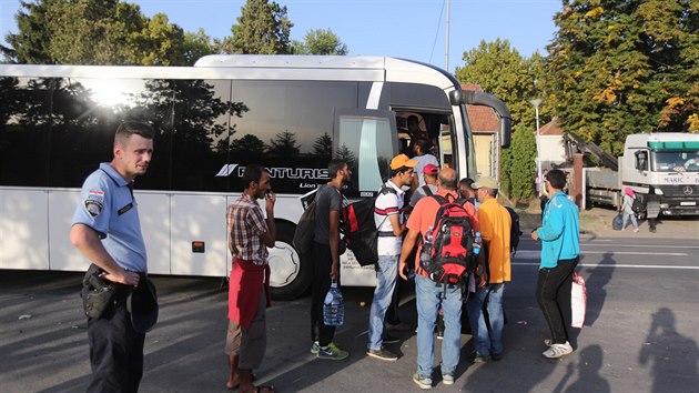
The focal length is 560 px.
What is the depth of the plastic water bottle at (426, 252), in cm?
482.0
